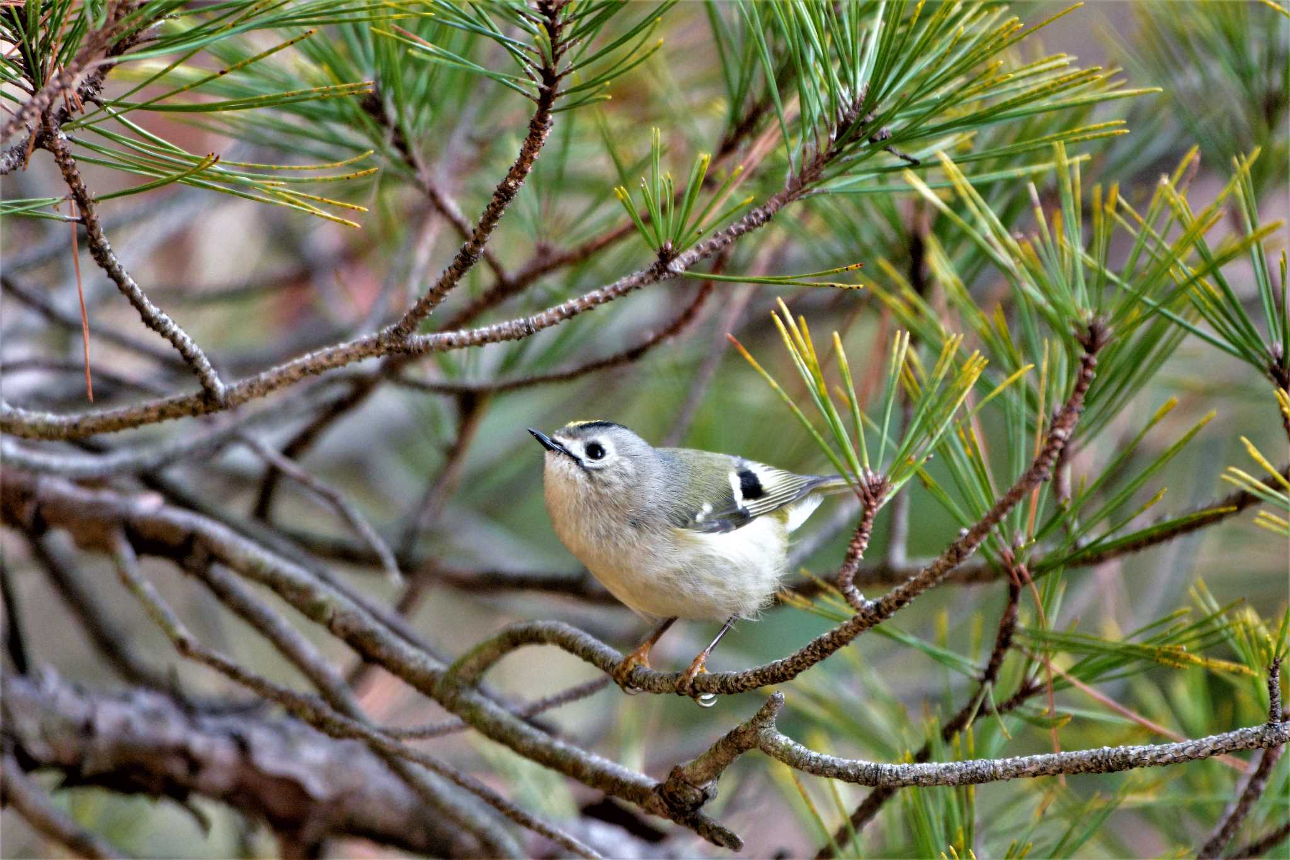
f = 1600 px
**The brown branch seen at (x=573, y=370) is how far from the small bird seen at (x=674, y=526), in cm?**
5.7

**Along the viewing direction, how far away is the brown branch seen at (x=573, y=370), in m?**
0.465

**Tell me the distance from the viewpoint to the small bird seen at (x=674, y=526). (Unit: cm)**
47.9

